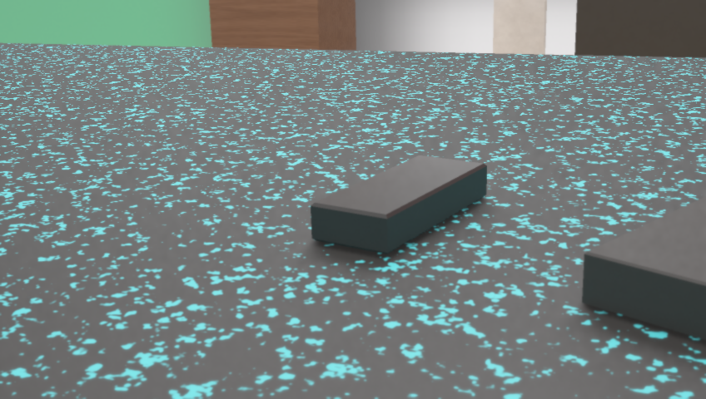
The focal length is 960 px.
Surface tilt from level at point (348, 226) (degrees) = 90 deg
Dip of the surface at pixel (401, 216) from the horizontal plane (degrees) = 89 deg
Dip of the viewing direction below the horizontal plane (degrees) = 17 deg
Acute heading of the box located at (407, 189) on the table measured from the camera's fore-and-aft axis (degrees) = 33 deg
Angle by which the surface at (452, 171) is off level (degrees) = 0 deg
